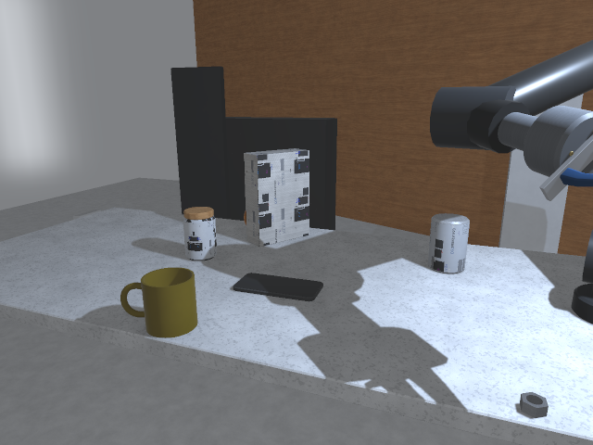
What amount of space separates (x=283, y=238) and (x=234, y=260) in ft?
0.555

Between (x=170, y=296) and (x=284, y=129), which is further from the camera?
(x=284, y=129)

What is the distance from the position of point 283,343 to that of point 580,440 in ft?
1.210

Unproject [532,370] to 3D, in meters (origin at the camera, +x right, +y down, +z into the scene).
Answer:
(0.309, 0.194, 0.578)

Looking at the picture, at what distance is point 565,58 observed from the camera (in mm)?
626

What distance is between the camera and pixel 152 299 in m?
0.647

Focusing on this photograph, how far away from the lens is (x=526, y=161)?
512mm

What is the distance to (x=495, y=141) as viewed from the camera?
572mm

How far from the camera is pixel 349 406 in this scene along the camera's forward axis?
168.4cm

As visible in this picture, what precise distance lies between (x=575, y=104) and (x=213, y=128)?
6.165 feet

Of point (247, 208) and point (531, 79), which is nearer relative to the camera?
point (531, 79)

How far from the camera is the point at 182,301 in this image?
656mm

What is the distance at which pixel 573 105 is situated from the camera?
203.8 centimetres

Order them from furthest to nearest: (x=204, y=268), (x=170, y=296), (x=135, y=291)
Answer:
(x=204, y=268) → (x=135, y=291) → (x=170, y=296)

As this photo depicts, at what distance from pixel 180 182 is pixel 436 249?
7.224ft

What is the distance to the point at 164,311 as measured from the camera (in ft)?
2.129

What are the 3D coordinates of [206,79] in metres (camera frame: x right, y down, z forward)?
(-0.525, -0.833, 2.566)
